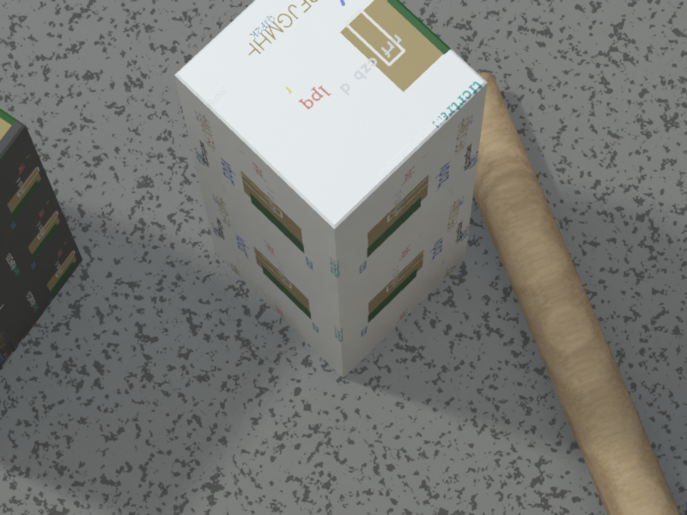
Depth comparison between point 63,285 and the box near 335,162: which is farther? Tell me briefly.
Of point 63,285 and the box near 335,162, the one with the larger depth is point 63,285.
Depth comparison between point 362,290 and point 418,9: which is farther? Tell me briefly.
Of point 362,290 and point 418,9, the one with the larger depth is point 418,9.
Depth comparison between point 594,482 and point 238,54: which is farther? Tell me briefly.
Of point 594,482 and point 238,54, the one with the larger depth is point 594,482.
